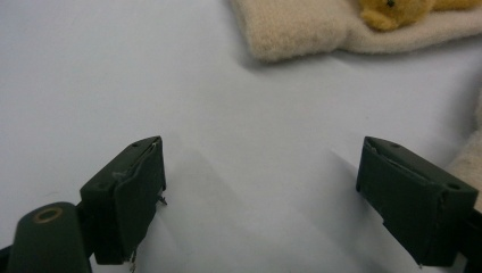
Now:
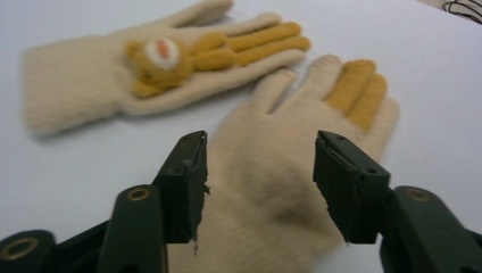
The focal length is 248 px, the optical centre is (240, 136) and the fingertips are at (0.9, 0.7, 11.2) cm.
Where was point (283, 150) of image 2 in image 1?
out of view
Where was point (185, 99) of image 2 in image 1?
[430, 38]
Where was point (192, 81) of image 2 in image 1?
[430, 20]
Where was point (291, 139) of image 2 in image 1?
out of view
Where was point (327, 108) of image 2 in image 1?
out of view
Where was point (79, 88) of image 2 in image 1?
[310, 10]
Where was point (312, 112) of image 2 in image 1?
out of view
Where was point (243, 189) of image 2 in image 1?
out of view
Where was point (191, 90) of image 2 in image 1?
[437, 28]
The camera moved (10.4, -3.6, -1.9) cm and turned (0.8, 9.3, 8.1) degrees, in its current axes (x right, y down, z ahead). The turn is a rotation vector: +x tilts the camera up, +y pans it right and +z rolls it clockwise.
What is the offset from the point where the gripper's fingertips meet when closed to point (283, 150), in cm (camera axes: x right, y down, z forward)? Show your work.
Same point in image 1: out of view, so can't triangulate
Estimated depth ≈ 13.7 cm
Right of the camera = (x − centre x) × depth / focal length = (283 − 240) × 13.7 / 248 = 2.4 cm
Down from the camera = (y − centre y) × depth / focal length = (150 − 136) × 13.7 / 248 = 0.8 cm
Offset = (right, down, depth) − fingertips = (2.4, 0.8, 13.7) − (0.9, 0.7, 11.2) = (1.5, 0.1, 2.5) cm
Is that point where the fingertips would close? no
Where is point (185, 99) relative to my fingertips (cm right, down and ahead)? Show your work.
Same point in image 1: (430, 38)
Lens distortion: small
Corrected for the turn = (430, 38) rotated by (-0.8, -9.3, -8.1) degrees = (359, 31)
Shift in x = 359 − 185 = 174 px
Pixels from centre = 359 − 240 = 119 px
Depth = (focal length × move right − pixels from centre × move ahead) / shift = (248 × 10.4 − 119 × (-1.9)) / 174 = (2579.2 − (-226.1)) / 174 = 2805.3 / 174 = 16.1 cm
Right of the camera = (x − centre x) × depth / focal length = (185 − 240) × 16.1 / 248 = -3.6 cm
Down from the camera = (y − centre y) × depth / focal length = (99 − 136) × 16.1 / 248 = -2.4 cm
Offset = (right, down, depth) − fingertips = (-3.6, -2.4, 16.1) − (0.9, 0.7, 11.2) = (-4.5, -3.1, 4.9) cm
Is that point where the fingertips would close? no
